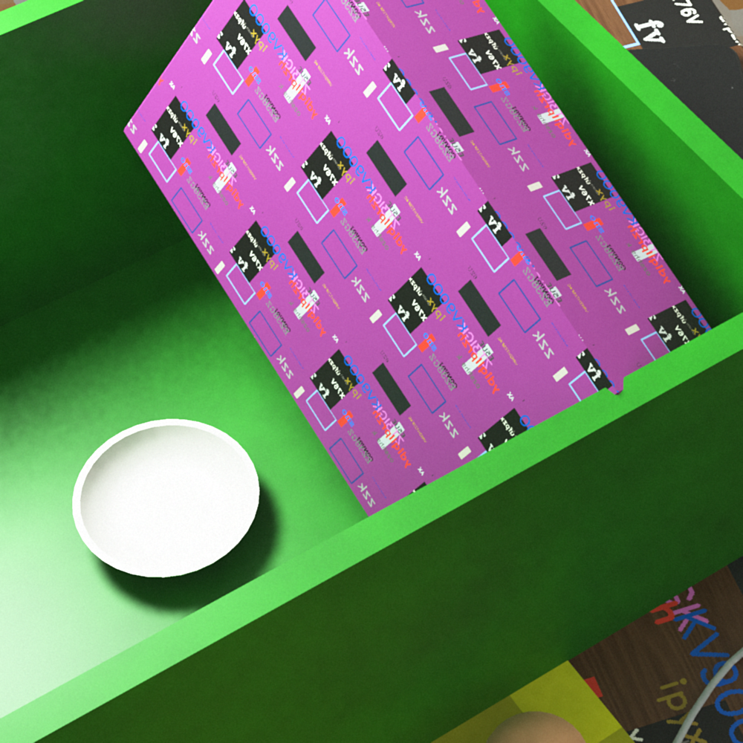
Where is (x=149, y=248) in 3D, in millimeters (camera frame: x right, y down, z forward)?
(-108, -60, 850)

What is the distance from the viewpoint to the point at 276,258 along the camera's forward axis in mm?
693

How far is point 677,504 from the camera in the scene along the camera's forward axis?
670mm

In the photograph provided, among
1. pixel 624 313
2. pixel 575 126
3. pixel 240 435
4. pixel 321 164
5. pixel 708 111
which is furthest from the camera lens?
pixel 708 111

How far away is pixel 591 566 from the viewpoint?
66.5 centimetres

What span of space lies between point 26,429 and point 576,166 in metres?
0.296

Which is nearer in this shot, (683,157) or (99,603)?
(683,157)

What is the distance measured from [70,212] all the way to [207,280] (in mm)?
78

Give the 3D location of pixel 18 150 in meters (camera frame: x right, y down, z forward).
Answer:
(-0.153, -0.096, 0.756)

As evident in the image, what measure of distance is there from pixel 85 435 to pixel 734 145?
1.171 feet

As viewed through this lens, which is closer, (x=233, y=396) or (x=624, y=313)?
(x=624, y=313)

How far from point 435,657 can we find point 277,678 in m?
0.082

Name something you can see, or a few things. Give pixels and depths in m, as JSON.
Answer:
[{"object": "bowl", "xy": [166, 498], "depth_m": 0.765}]

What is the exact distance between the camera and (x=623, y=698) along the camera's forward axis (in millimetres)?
711

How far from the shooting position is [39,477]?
2.551 ft

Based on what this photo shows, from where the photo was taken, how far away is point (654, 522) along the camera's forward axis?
0.669 metres

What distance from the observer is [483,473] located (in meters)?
0.575

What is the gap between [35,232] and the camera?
797 mm
